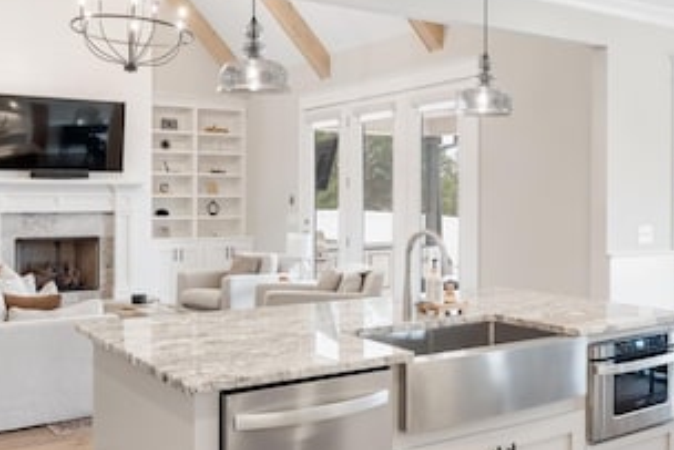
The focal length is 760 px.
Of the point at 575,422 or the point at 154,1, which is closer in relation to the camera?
the point at 575,422

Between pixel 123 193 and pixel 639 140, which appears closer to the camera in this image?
pixel 639 140

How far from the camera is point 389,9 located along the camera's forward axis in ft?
13.8

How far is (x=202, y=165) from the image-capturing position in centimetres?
1039

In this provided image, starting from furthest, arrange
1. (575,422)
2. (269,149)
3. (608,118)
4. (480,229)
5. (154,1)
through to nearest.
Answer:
1. (269,149)
2. (154,1)
3. (480,229)
4. (608,118)
5. (575,422)

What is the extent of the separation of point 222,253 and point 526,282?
5034mm

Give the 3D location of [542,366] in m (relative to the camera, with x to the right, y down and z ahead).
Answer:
(0.74, 0.51, 2.78)

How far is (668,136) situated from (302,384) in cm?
428

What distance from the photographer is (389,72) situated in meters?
7.70

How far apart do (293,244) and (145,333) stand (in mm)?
5863

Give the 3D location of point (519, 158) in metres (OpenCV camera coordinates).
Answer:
(1.47, -0.54, 6.19)

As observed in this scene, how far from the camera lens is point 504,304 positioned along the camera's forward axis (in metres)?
3.50

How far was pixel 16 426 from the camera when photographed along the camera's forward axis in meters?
4.43

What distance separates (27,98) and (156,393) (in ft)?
21.9

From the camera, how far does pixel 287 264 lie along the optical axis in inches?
321

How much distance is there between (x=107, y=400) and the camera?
2.71 meters

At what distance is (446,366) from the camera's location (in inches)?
98.3

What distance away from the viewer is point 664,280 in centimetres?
553

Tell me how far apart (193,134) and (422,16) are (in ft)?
20.3

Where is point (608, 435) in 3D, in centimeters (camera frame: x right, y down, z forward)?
(108, 84, 308)

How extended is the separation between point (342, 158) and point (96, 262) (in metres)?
3.16

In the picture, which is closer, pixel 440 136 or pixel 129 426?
pixel 129 426

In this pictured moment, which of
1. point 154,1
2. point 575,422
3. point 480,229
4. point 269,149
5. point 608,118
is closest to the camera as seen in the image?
point 575,422
